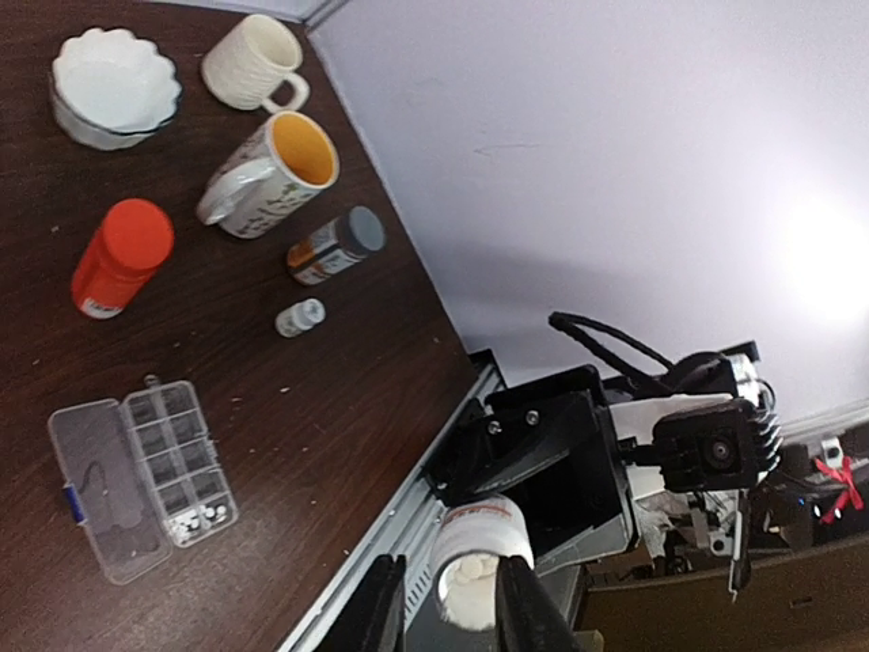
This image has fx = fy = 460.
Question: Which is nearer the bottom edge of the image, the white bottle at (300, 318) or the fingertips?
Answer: The fingertips.

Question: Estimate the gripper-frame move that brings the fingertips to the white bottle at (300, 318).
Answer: Left 6 inches; down 3 inches; forward 14 inches.

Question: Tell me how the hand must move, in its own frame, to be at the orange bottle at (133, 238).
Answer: Left 8 inches; up 2 inches; forward 7 inches.

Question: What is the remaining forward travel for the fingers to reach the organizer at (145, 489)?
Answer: Roughly 6 inches.

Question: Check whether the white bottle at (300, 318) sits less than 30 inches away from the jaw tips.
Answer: Yes.

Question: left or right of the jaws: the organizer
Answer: Left.

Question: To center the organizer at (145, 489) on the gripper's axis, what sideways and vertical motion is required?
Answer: Left 9 inches; down 6 inches.

